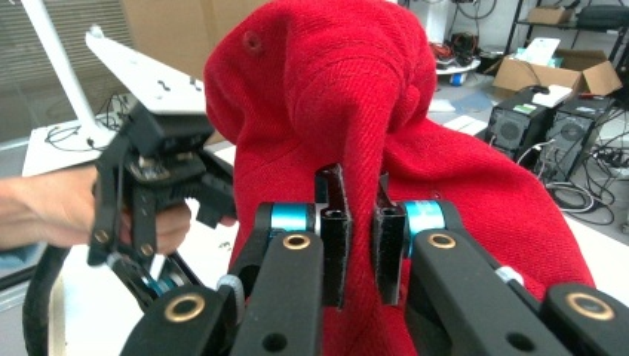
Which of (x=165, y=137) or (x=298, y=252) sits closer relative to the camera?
(x=298, y=252)

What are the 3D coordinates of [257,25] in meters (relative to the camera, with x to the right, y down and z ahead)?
(-0.021, -0.058, 0.121)

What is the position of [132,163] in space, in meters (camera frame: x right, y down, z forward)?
(-0.110, -0.009, 0.195)

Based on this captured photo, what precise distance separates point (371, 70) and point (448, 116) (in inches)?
87.42

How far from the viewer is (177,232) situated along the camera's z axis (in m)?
0.24

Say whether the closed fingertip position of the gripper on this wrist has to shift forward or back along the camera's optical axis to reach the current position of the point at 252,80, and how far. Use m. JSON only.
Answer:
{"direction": "forward", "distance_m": 0.030}

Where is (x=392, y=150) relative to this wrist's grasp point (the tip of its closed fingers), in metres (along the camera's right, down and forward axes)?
(0.023, -0.020, 0.018)

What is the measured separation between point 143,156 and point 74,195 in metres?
0.08

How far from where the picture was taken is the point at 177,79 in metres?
0.20

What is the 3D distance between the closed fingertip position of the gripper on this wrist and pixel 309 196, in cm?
1.9

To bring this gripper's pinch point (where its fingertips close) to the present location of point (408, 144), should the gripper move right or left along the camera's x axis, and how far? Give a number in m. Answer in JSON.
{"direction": "right", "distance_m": 0.034}

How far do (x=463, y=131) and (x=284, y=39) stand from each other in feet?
5.53

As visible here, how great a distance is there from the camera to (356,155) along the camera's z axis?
0.292ft

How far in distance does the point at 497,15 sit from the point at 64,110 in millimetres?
3554

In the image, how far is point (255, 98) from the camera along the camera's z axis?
0.14 m

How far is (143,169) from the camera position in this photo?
19.5 cm

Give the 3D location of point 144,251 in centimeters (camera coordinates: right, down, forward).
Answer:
(-9.5, 4.1, 17.9)

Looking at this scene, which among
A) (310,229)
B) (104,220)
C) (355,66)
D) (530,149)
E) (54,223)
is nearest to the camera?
(310,229)

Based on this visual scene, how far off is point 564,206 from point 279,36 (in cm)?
163.7

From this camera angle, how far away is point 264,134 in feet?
0.46

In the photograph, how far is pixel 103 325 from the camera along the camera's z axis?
1.040 feet

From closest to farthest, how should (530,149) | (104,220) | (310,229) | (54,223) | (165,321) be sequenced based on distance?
(165,321)
(310,229)
(104,220)
(54,223)
(530,149)

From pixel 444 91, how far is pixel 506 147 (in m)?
1.19

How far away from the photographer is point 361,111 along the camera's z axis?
0.311ft

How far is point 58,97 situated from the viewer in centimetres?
226.9

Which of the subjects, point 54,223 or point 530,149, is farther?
point 530,149

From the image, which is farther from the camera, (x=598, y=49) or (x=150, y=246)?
(x=598, y=49)
